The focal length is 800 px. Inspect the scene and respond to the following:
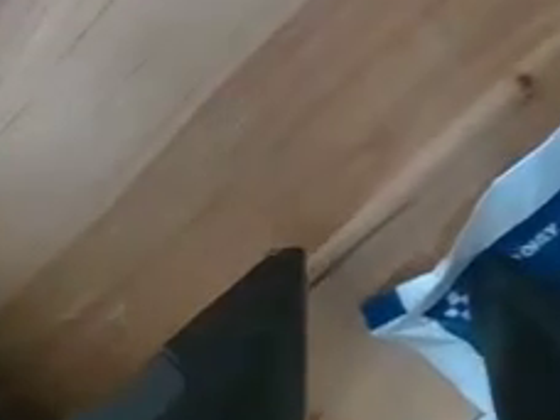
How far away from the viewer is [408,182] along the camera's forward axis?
11.0cm

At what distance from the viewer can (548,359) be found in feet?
0.259

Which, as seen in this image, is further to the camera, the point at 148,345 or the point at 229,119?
the point at 148,345

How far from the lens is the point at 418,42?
10.0 cm

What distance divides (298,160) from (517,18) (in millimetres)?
35

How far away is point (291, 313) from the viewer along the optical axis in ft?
0.286

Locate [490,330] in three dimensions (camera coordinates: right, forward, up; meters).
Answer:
(0.026, 0.097, -0.015)

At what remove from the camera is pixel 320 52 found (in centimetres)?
10.3

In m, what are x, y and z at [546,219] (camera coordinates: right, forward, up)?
(0.036, 0.107, -0.001)

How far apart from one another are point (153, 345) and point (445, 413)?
0.049m

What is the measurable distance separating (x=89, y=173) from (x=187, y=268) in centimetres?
2.1

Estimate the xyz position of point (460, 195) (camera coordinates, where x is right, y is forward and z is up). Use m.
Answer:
(0.025, 0.110, 0.002)

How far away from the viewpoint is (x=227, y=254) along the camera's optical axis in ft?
0.402

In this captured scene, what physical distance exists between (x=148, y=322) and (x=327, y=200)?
0.039 m

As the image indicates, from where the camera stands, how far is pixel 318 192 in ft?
0.374

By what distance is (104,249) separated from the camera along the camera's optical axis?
127 mm

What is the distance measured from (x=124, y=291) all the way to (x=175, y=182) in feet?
0.076

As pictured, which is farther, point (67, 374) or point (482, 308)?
point (67, 374)

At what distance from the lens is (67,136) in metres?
0.117
